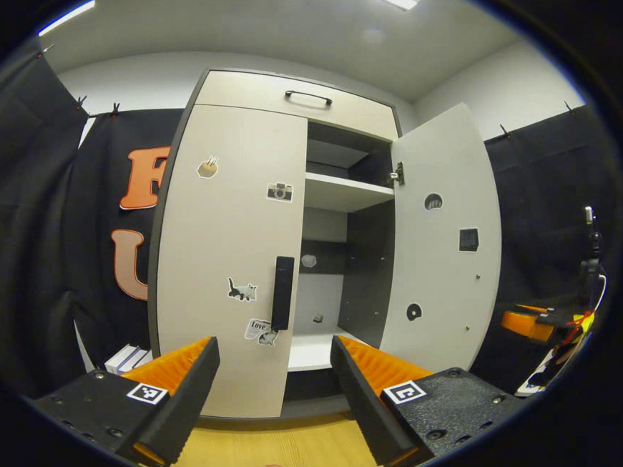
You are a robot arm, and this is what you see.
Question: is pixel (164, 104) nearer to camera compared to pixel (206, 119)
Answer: nope

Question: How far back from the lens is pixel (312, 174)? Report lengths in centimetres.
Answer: 46.4

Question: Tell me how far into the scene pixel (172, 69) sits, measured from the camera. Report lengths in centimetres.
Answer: 110.7

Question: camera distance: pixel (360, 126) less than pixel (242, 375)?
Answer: nope

